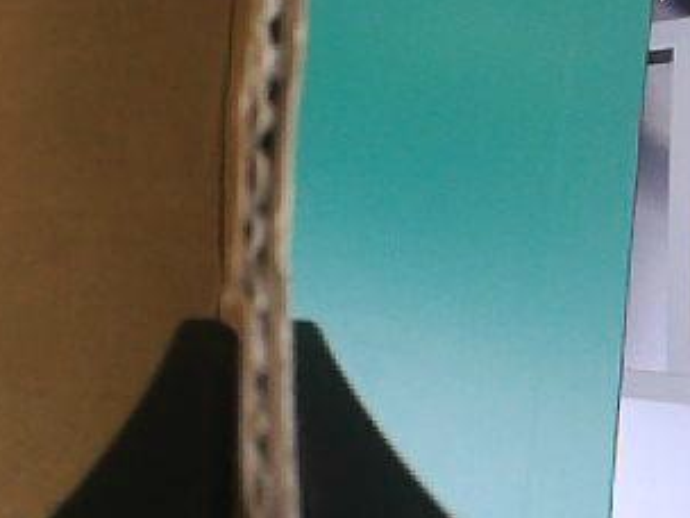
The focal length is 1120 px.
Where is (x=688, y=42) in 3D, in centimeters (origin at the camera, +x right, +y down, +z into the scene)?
(53.9, -34.4, 180.5)

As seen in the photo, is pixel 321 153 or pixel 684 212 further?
pixel 684 212

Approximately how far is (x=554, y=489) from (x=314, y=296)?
146 millimetres

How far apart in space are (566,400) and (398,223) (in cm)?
11.6

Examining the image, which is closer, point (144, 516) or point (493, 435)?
point (144, 516)

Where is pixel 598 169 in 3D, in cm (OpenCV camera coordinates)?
(10.1, -3.7, 46.3)

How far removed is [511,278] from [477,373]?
1.53 inches

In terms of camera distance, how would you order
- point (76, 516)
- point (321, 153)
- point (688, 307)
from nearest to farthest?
1. point (76, 516)
2. point (321, 153)
3. point (688, 307)

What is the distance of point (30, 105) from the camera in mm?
236

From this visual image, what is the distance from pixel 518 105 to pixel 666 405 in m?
1.553

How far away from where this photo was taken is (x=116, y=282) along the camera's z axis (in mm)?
235

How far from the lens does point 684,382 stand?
66.89 inches

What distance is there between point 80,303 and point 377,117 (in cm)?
15.7

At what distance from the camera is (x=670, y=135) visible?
5.876ft

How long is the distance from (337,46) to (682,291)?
1.480 meters

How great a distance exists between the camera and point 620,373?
1.559 ft

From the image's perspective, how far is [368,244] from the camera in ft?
1.196

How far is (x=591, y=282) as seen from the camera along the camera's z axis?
459 millimetres

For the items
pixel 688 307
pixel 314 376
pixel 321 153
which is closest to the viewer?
pixel 314 376

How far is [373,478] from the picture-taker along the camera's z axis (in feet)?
0.298

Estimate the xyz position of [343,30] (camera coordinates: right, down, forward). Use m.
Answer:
(0.000, -0.073, 0.354)

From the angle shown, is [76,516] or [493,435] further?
[493,435]

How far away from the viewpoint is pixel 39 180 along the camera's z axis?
0.236 metres
